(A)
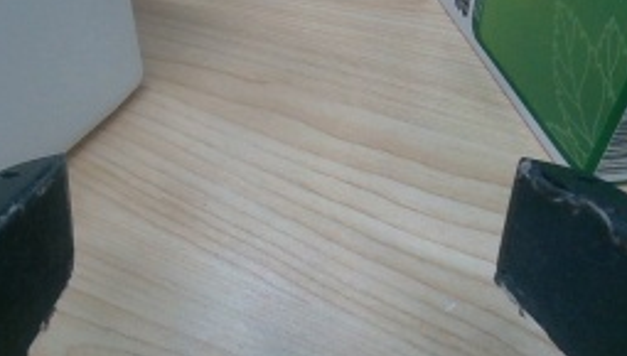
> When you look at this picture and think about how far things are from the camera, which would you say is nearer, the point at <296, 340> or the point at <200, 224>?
the point at <296, 340>
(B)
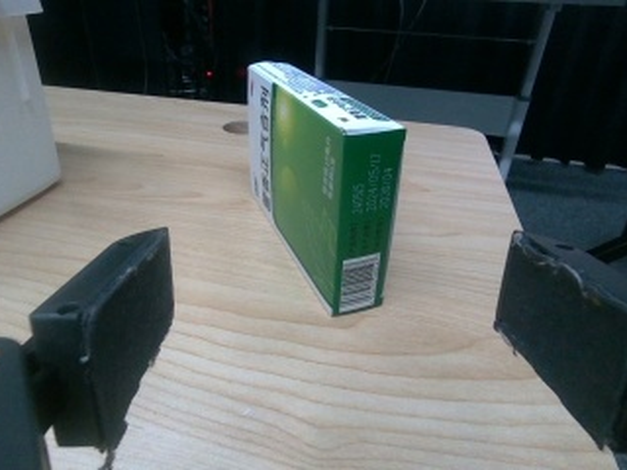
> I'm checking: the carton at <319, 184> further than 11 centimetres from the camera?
yep
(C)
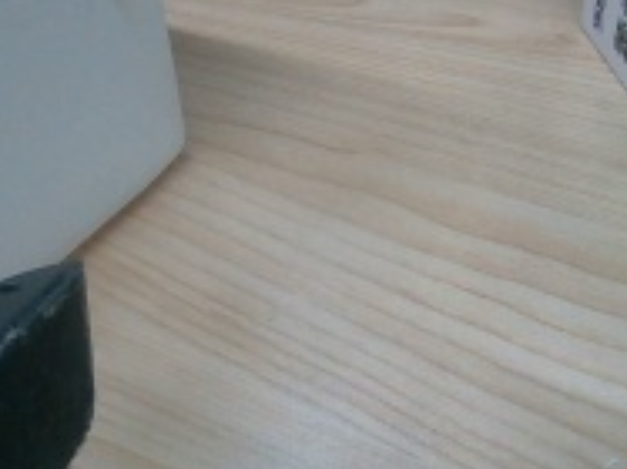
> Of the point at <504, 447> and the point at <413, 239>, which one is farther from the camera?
the point at <413, 239>
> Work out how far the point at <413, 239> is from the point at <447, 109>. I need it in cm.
6.4 centimetres
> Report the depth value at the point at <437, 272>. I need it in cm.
18.3 centimetres
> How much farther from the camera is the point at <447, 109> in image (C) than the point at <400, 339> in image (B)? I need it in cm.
4.1 centimetres
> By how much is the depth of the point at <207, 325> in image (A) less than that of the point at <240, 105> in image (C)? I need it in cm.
10.3 centimetres
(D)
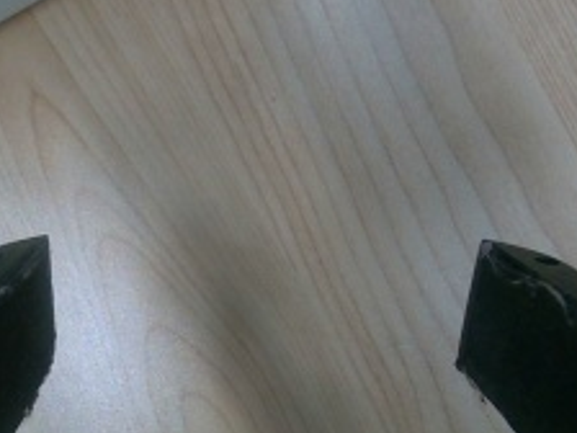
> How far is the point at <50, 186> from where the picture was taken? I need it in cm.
15.5 centimetres
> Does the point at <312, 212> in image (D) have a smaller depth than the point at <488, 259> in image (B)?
yep
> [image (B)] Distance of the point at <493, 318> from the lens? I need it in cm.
21.3 centimetres
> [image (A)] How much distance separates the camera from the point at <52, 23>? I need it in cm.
15.6 centimetres
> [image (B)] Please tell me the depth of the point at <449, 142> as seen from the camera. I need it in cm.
44.4 centimetres
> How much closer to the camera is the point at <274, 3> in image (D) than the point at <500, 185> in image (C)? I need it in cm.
4.2 centimetres
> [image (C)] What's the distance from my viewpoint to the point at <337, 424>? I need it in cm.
15.1 centimetres
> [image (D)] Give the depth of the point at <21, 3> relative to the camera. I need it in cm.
14.7 centimetres
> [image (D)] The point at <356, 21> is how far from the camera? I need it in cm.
16.7 centimetres
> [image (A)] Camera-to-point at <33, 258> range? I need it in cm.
7.7 centimetres
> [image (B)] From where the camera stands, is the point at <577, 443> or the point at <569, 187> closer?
the point at <577, 443>
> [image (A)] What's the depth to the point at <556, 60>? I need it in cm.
18.1 centimetres
